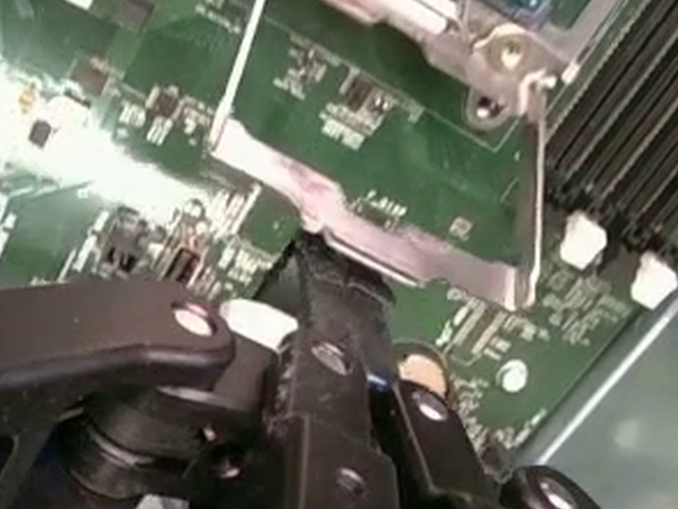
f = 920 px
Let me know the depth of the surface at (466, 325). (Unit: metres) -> 0.225 metres
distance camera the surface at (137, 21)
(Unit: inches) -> 6.7 inches
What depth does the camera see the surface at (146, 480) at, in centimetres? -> 10.8 centimetres
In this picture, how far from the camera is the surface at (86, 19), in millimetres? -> 185 millimetres
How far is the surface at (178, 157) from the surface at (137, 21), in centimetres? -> 3.7 centimetres
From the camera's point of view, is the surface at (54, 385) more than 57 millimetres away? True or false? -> true
